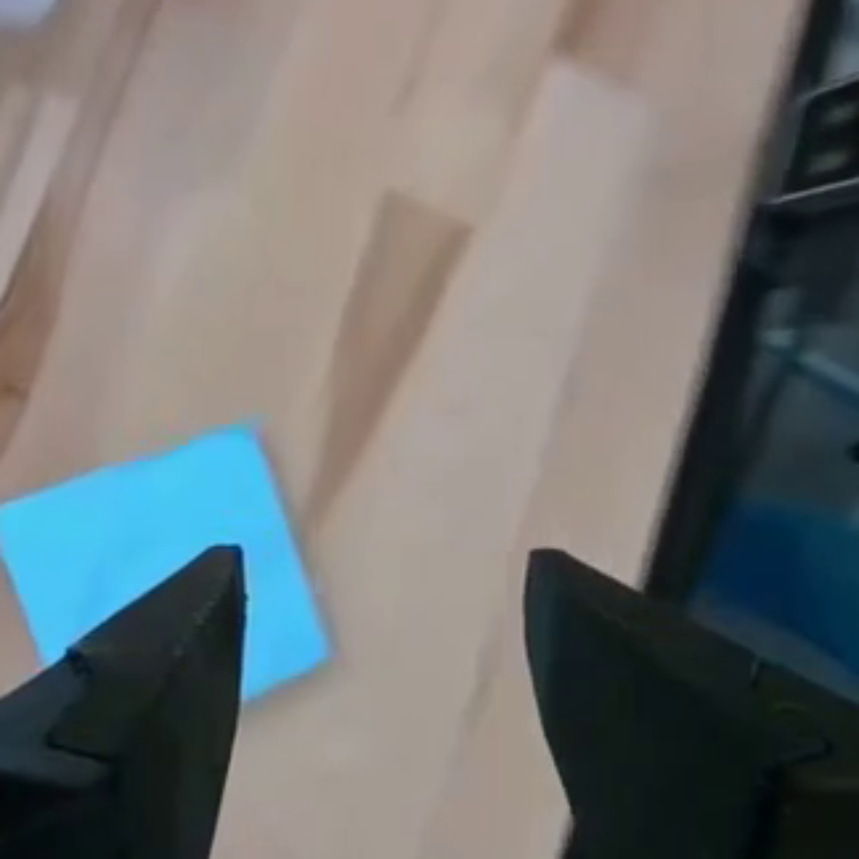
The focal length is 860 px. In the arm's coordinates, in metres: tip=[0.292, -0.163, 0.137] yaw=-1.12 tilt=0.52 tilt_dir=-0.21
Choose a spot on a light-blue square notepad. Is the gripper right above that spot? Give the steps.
Light-blue square notepad: pixel (94, 539)
Spot straight below the gripper: (190, 536)
Offset right in the picture ~ -0.028 m
Offset up in the picture ~ 0.000 m
Picture right, in the arm's axes = (cos(yaw), sin(yaw)) = (cos(-1.12), sin(-1.12)) = (0.436, -0.900)
Picture up, in the arm's axes = (-sin(yaw), cos(yaw)) = (0.900, 0.436)
Move = offset right * picture right + offset up * picture up = -0.028 * (0.436, -0.900) + 0.000 * (0.900, 0.436) = (-0.012, 0.025) m
Target = tip + move = (0.292, -0.163) + (-0.012, 0.025) = (0.280, -0.138) m
Length of the move = sqrt((-0.012)**2 + 0.025**2) = 0.028 m
Lined up (within 0.02 m)? 0.028 >= 0.02, so no
